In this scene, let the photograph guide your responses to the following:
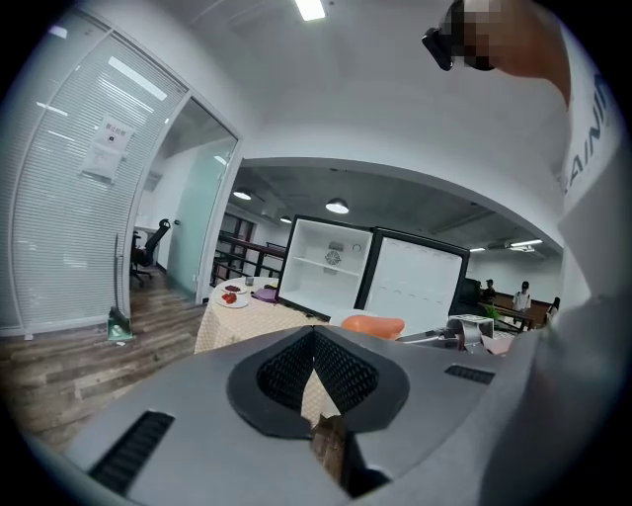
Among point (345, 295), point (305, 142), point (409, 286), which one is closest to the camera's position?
point (409, 286)

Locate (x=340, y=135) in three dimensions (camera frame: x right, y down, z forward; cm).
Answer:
(29.2, -134.7, 144.1)

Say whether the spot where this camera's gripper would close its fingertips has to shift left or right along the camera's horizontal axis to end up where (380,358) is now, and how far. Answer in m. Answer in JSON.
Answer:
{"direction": "right", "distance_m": 0.024}

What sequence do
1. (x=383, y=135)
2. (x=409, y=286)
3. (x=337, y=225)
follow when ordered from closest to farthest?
(x=409, y=286) < (x=337, y=225) < (x=383, y=135)

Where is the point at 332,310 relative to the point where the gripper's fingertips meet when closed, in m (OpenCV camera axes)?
(0.077, 0.227, 0.584)

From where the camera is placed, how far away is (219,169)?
1621 millimetres

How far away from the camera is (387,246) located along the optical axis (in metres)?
0.528

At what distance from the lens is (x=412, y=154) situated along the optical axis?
47.82 inches

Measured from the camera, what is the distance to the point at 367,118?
53.15 inches

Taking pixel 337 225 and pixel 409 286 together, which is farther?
pixel 337 225

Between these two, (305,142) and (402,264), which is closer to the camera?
(402,264)

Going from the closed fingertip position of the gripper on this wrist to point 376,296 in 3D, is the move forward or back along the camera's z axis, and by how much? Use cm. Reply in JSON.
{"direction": "forward", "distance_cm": 41.8}

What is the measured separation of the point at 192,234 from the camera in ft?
5.538

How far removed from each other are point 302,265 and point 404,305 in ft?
1.876

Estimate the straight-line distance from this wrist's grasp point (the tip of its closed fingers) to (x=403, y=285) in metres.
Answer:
0.509

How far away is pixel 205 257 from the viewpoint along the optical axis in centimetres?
165.8

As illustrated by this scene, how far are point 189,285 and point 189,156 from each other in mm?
2190

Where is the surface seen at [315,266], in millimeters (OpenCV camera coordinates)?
(4, 78, 873)

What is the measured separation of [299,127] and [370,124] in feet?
2.931

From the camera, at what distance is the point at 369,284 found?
21.19 inches

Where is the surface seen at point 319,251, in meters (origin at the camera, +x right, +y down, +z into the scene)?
(0.027, -0.009, 0.865)

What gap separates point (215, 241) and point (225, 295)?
1.504 metres

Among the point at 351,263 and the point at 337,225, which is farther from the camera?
the point at 351,263

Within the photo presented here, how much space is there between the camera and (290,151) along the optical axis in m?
1.605

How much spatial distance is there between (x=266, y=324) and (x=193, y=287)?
5.980ft

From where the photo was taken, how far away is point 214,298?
57.2cm

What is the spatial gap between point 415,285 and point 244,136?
2.474m
